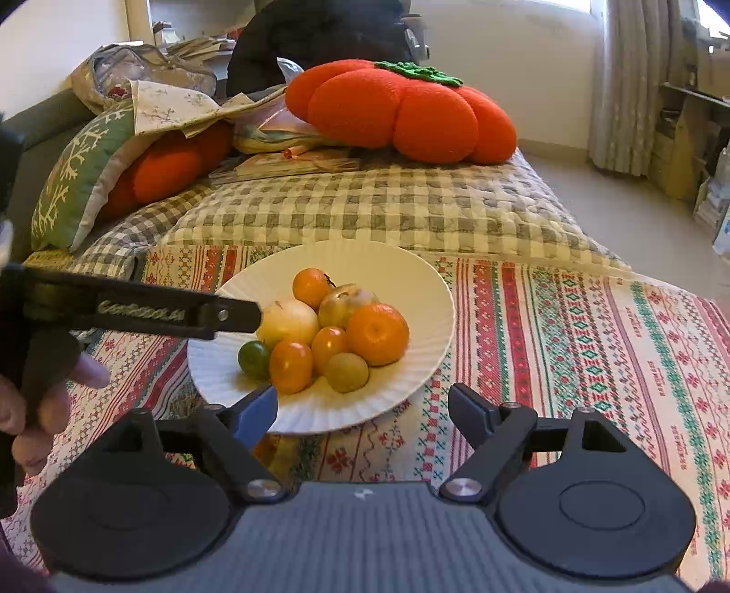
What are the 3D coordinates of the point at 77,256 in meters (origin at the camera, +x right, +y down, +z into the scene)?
(-0.454, -0.086, 0.392)

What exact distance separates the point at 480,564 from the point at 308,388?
0.665ft

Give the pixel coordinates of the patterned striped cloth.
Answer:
(570, 329)

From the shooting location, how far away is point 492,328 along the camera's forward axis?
28.0 cm

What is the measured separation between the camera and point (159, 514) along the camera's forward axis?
1.68 inches

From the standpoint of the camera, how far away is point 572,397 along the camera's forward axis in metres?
0.218

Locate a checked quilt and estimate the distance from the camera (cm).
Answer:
(374, 215), 35.3 cm

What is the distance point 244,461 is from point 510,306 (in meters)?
0.282

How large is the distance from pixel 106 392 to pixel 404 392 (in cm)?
29.7

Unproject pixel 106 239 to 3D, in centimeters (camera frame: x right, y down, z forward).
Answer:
(-37.1, -10.1, 37.8)

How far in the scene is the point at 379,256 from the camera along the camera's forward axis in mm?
314

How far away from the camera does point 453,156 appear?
409mm

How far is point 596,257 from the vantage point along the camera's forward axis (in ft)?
0.996

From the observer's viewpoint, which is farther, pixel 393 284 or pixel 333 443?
pixel 393 284

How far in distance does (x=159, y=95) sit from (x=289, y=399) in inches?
22.97

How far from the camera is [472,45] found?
1.681 m

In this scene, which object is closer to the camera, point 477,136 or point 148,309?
point 148,309

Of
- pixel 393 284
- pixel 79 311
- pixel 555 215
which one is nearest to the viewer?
pixel 79 311

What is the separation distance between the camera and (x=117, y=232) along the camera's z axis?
390 mm
